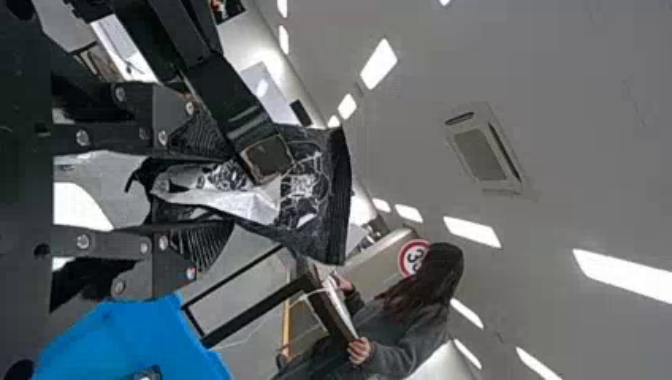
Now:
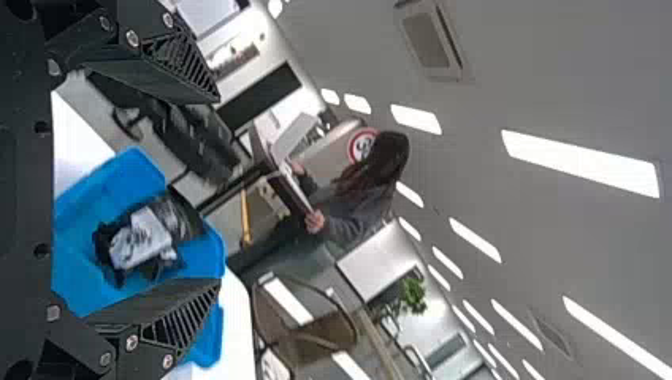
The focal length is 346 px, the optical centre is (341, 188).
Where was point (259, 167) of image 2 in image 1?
[301, 280]
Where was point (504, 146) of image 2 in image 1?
[578, 266]
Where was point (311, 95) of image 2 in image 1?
[362, 202]
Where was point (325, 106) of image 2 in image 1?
[376, 214]
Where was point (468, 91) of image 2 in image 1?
[528, 204]
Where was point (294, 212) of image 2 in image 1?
[335, 338]
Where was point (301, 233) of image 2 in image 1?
[343, 365]
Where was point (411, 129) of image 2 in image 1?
[467, 240]
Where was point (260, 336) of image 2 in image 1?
out of view
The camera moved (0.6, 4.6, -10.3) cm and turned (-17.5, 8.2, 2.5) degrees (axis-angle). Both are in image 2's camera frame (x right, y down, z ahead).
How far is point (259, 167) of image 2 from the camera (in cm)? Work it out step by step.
Same point in image 1: (301, 280)
Lens distortion: small
Without the rotation = (301, 280) rotated by (17.5, -8.2, -2.5) degrees = (253, 176)
Shift in y = 176 - 167 = 9 px, too small to triangulate
Estimated depth ≈ 131.5 cm
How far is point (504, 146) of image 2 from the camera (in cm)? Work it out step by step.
Same point in image 1: (578, 266)
Lens distortion: small
Without the rotation = (578, 266) rotated by (17.5, -8.2, -2.5) degrees = (509, 149)
Shift in x = 509 - 504 = 5 px, too small to triangulate
Estimated depth ≈ 329.1 cm
